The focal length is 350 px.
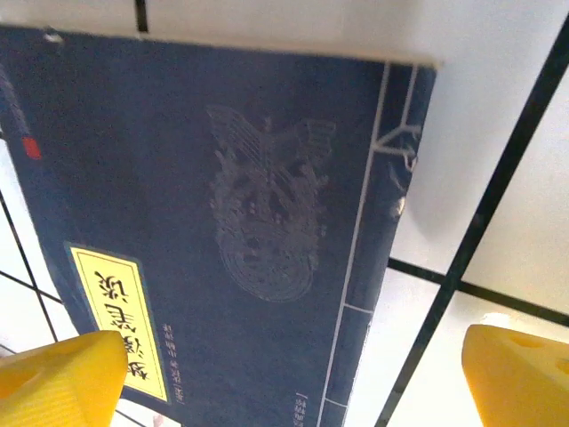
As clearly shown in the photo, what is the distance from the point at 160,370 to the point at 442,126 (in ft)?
0.532

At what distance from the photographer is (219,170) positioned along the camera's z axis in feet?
0.335

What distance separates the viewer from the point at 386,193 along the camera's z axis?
8.8 cm

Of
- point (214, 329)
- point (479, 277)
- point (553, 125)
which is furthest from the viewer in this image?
point (214, 329)

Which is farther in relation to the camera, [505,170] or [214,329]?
[214,329]

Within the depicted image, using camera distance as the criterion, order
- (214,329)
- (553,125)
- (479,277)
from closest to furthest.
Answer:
(553,125) → (479,277) → (214,329)

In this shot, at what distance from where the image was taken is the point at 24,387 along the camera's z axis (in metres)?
0.064

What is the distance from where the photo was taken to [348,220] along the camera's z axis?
0.095 m

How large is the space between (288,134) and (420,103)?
32mm

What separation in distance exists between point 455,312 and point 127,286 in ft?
0.396

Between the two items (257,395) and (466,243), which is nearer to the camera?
(466,243)

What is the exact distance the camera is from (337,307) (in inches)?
4.39

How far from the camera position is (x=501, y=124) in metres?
0.074

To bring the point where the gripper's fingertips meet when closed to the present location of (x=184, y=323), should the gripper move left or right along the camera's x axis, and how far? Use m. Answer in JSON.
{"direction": "left", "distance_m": 0.043}

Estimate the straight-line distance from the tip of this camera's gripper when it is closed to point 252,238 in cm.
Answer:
3.5

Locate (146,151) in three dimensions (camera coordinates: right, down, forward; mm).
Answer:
(-42, -20, 106)

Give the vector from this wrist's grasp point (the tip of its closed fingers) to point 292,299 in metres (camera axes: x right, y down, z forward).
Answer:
(0.001, -0.007, 0.024)

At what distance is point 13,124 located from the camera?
0.384 ft

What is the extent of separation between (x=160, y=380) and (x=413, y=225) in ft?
0.486

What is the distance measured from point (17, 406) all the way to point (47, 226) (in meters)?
0.097

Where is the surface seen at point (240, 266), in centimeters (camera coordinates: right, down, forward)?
(-1.5, 1.6, 11.8)

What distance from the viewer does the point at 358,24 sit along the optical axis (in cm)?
7.6

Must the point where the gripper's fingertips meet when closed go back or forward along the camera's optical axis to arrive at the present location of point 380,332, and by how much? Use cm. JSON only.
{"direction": "forward", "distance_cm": 2.2}

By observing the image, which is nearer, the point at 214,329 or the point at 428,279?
the point at 428,279

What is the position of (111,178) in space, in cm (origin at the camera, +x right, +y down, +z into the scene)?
(-5.7, -1.3, 11.6)

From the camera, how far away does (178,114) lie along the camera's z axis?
0.097 m

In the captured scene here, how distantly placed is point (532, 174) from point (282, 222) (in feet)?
0.205
